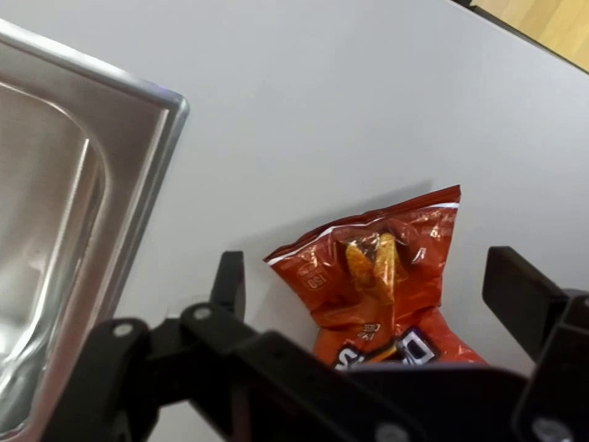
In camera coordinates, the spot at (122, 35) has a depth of 24.9 cm.
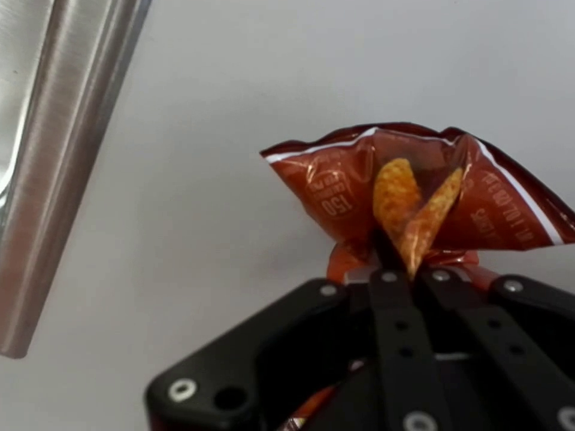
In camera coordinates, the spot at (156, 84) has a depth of 21.0 cm.
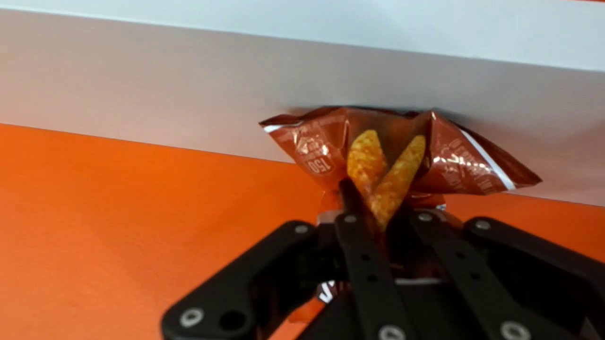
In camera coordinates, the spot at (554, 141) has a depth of 16.8 cm.
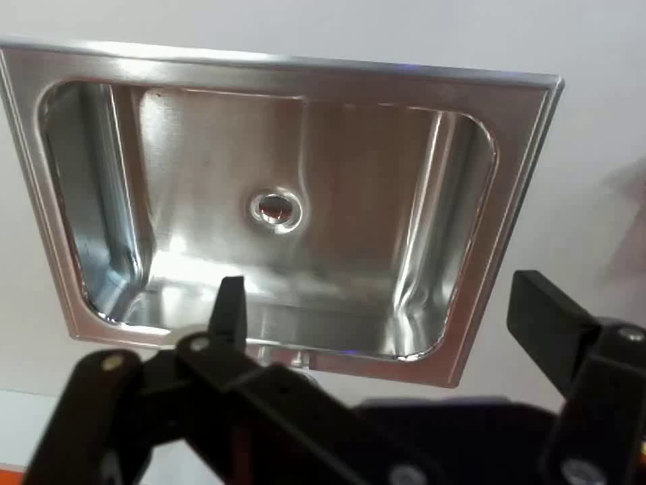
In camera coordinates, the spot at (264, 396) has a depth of 8.9 cm.
